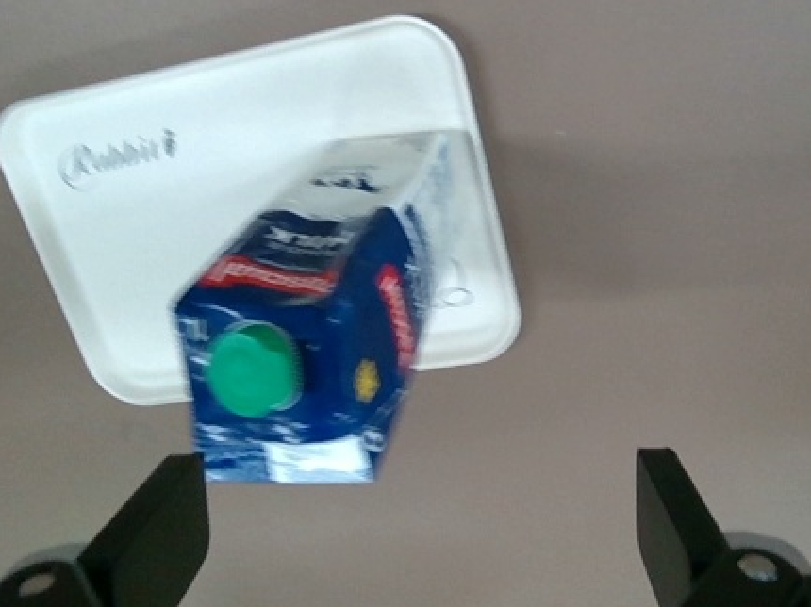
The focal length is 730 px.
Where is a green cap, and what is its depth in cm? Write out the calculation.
Position in the image: (257, 370)
Endpoints: (206, 370), (300, 370)
Size in pixels = 300 - 206 = 94 px
Real size ≈ 3.4 cm
Distance = focal length * real size / size in pixels = 730 * 3.4 / 94 = 26.4 cm
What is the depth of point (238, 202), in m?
0.458
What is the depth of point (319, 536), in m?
0.543
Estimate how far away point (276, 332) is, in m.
0.255
